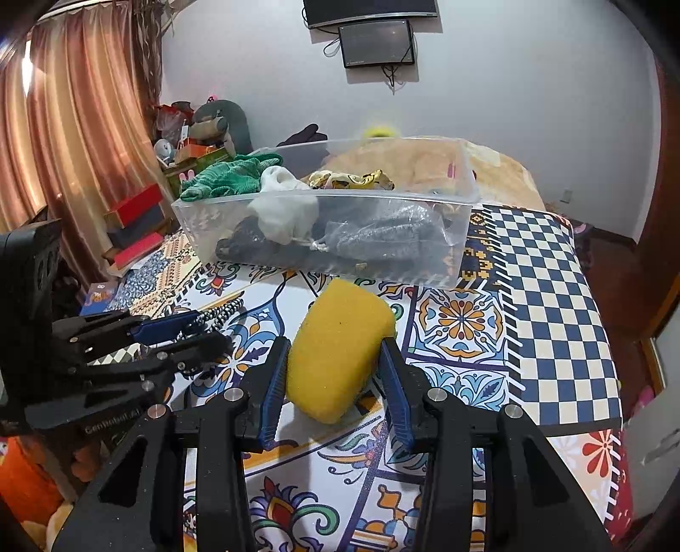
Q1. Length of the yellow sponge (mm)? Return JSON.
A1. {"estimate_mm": 62}

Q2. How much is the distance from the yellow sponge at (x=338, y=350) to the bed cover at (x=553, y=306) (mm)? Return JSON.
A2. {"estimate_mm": 167}

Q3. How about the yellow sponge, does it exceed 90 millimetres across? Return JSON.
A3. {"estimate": false}

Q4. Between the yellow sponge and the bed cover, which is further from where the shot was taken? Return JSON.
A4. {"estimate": "bed cover"}

